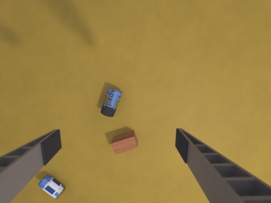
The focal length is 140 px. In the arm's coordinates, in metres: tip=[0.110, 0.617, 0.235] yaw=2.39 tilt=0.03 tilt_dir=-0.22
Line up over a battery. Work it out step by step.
Battery: pixel (111, 102)
Going straight down, the gripper lands at: (129, 96)
Error right in the image ≈ -0.031 m
Error up in the image ≈ -0.005 m
Image right, in the arm's axes = (cos(yaw), sin(yaw)) = (cos(2.39), sin(2.39)) = (-0.731, 0.683)
Image up, in the arm's axes = (-sin(yaw), cos(yaw)) = (-0.683, -0.731)
Move = error right × image right + error up × image up = -0.031 × (-0.731, 0.683) + (-0.005) × (-0.683, -0.731) = (0.026, -0.018) m
Target = tip + move = (0.110, 0.617) + (0.026, -0.018) = (0.136, 0.599) m
Distance to move = √(0.026² + (-0.018)²) = 0.032 m
Lined up before moving (within 0.02 m)? 0.032 ≥ 0.02, so no
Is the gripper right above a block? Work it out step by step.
Block: pixel (124, 142)
Going straight down, the gripper lands at: (129, 96)
Error right in the image ≈ -0.007 m
Error up in the image ≈ -0.083 m
Image right, in the arm's axes = (cos(yaw), sin(yaw)) = (cos(2.39), sin(2.39)) = (-0.731, 0.683)
Image up, in the arm's axes = (-sin(yaw), cos(yaw)) = (-0.683, -0.731)
Move = error right × image right + error up × image up = -0.007 × (-0.731, 0.683) + (-0.083) × (-0.683, -0.731) = (0.062, 0.056) m
Target = tip + move = (0.110, 0.617) + (0.062, 0.056) = (0.172, 0.673) m
Distance to move = √(0.062² + 0.056²) = 0.084 m
Lined up (within 0.02 m)? 0.084 ≥ 0.02, so no
